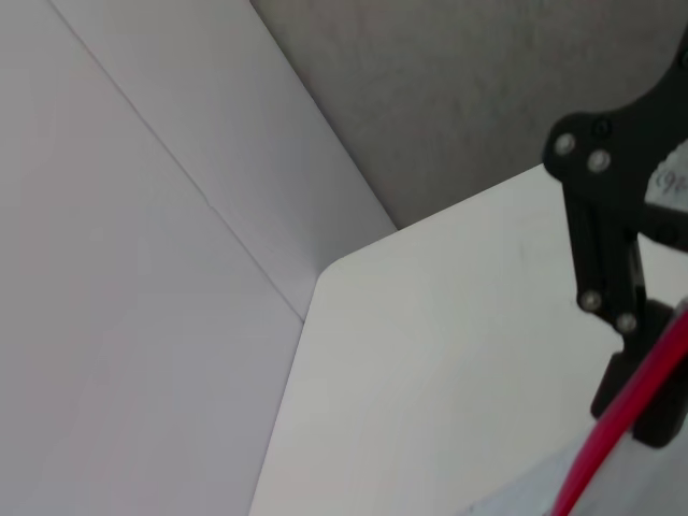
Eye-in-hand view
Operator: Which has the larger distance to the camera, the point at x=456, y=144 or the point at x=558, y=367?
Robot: The point at x=456, y=144
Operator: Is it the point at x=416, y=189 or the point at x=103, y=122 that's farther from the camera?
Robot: The point at x=416, y=189
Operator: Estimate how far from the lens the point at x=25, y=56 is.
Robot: 49.0 cm
